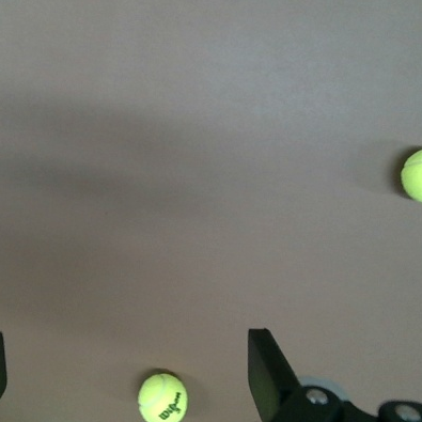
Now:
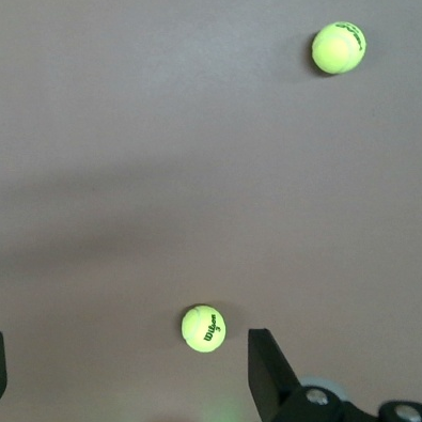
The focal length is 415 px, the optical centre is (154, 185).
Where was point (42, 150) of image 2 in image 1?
[67, 150]
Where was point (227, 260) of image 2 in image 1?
[215, 339]
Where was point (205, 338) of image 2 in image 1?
[161, 415]
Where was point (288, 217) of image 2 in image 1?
[299, 324]
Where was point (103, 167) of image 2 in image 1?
[125, 194]
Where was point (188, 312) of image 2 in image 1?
[153, 376]
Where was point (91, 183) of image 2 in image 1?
[105, 205]
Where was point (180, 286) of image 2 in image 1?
[155, 345]
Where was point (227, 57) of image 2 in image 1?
[306, 133]
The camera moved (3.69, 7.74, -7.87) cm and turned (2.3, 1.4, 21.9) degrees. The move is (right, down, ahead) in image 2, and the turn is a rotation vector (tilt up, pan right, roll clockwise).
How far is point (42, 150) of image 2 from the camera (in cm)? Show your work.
Match in image 1: (67, 150)
Lens distortion: small
Without the rotation = (67, 150) rotated by (-2.3, -1.4, -21.9) degrees = (53, 203)
Shift in y = 203 − 150 = 53 px
Pixels from centre = 203 − 185 = 18 px
Depth = (focal length × move down − pixels from centre × move ahead) ÷ shift = (415 × 7.74 − 18 × (-7.87)) ÷ 53 = (3212.1 − (-141.66)) ÷ 53 = 3353.76 ÷ 53 = 63.3 cm
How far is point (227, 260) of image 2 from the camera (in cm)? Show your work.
Match in image 1: (215, 339)
Lens distortion: small
Without the rotation = (215, 339) rotated by (-2.3, -1.4, -21.9) degrees = (262, 325)
Shift in y = 325 − 260 = 65 px
Pixels from centre = 325 − 185 = 140 px
Depth = (focal length × move down − pixels from centre × move ahead) ÷ shift = (415 × 7.74 − 140 × (-7.87)) ÷ 65 = (3212.1 − (-1101.8)) ÷ 65 = 4313.9 ÷ 65 = 66.4 cm
